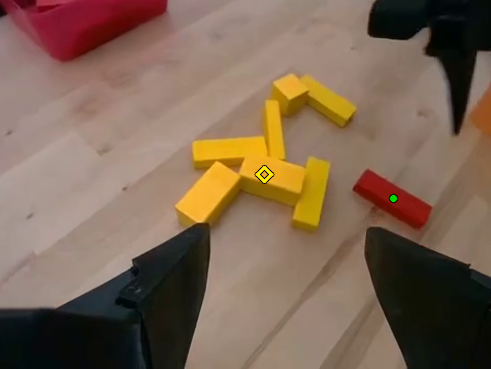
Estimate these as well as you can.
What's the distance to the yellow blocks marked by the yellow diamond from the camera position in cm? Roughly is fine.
Estimated at 31 centimetres.
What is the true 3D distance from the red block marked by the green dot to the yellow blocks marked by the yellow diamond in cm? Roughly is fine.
About 13 centimetres, straight-line.
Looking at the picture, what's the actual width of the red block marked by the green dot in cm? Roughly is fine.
It measures about 3 centimetres.
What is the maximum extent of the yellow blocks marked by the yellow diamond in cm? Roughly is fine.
I'd put the yellow blocks marked by the yellow diamond at 6 centimetres.
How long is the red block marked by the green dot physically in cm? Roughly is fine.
Approximately 7 centimetres.
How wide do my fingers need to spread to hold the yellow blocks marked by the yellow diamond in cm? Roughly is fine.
4 centimetres or so.
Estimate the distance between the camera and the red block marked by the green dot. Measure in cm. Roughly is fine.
Around 33 centimetres.
